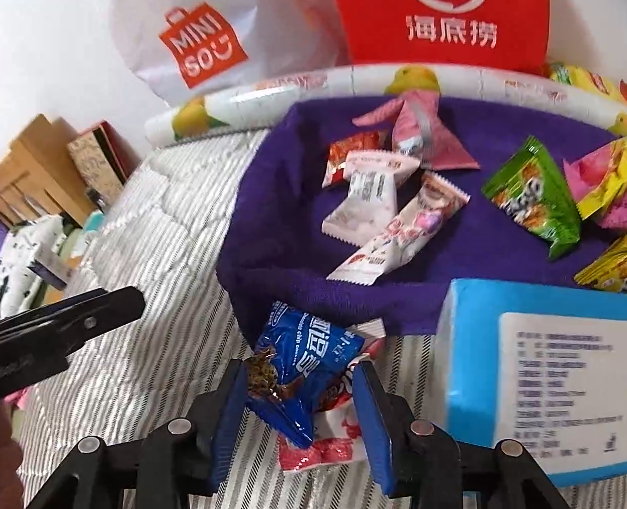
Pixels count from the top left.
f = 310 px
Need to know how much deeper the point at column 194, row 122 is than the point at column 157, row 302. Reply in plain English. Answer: Measured from the camera, the point at column 194, row 122 sits behind the point at column 157, row 302 by 98 millimetres.
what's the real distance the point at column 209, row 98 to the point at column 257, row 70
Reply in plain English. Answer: The point at column 209, row 98 and the point at column 257, row 70 are 63 millimetres apart.
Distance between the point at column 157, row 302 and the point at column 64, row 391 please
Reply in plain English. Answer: The distance separating the point at column 157, row 302 and the point at column 64, row 391 is roughly 134 millimetres.
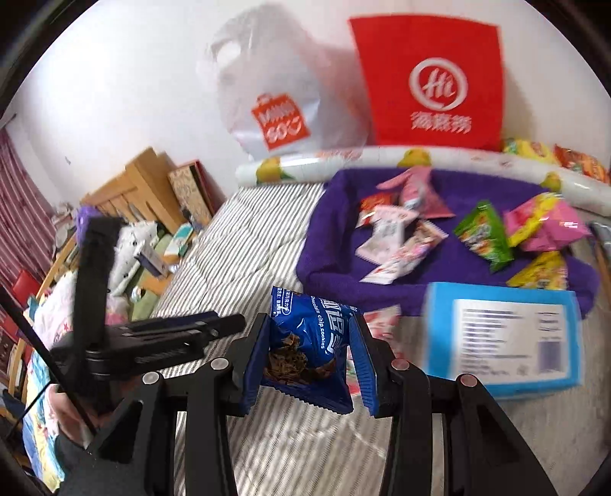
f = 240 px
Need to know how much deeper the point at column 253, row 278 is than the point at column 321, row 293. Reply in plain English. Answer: Measured from the camera, the point at column 253, row 278 sits behind the point at column 321, row 293 by 80 millimetres.
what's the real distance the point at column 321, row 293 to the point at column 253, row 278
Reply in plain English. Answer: The point at column 321, row 293 and the point at column 253, row 278 are 117 millimetres apart.
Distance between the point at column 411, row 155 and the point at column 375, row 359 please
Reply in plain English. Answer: The distance separating the point at column 411, row 155 and the point at column 375, row 359 is roughly 313 millimetres.
